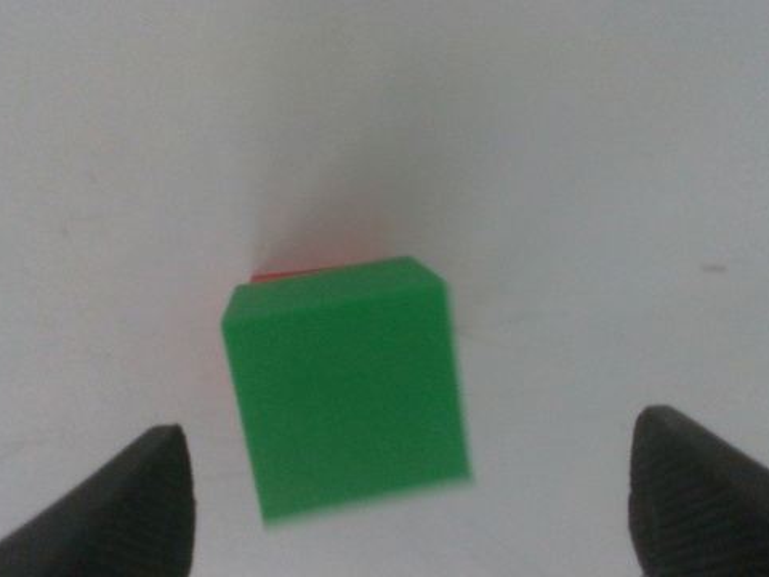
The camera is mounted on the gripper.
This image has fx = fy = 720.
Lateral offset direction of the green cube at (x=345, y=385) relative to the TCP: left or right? left
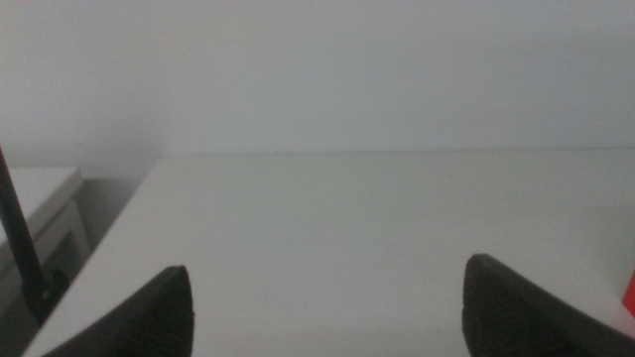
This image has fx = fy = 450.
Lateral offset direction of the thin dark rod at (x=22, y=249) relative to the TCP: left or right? left
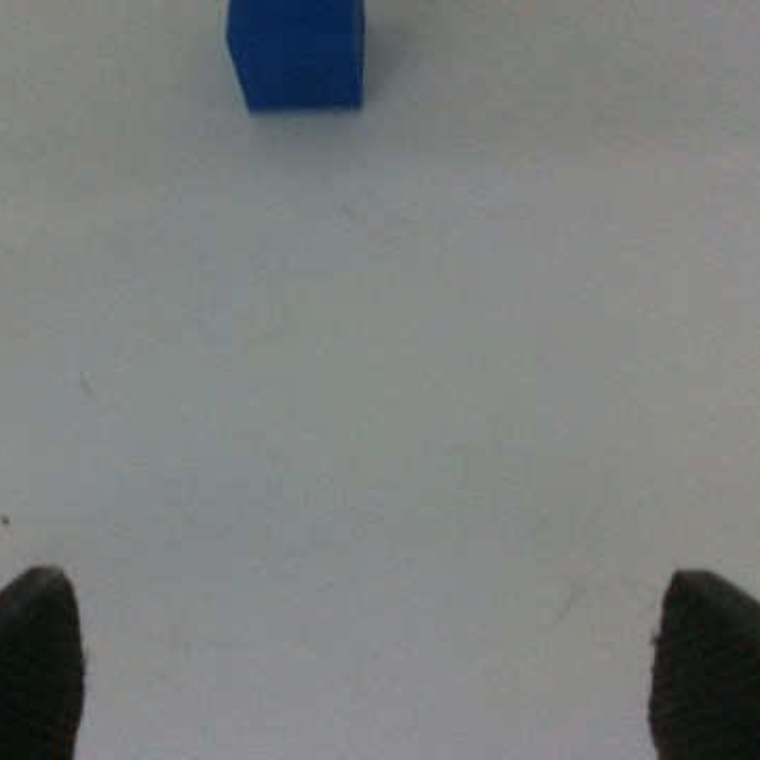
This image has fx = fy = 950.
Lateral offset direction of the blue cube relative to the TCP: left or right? left
